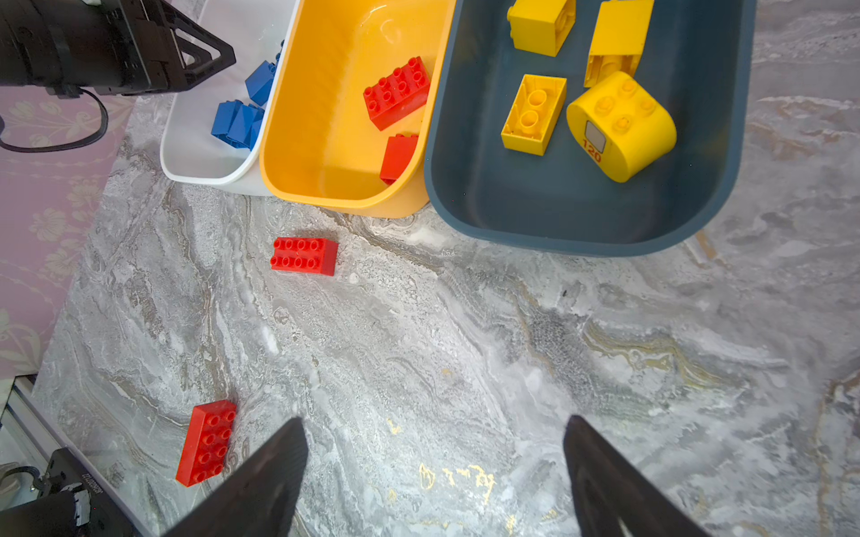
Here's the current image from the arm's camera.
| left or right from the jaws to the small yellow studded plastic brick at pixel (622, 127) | right |
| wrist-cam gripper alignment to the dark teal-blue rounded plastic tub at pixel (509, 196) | 6.4cm to the right and 2.3cm up |
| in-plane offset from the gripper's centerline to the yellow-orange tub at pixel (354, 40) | 8.2cm to the left and 14.2cm up |
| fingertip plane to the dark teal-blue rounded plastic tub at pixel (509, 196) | 17.4cm |
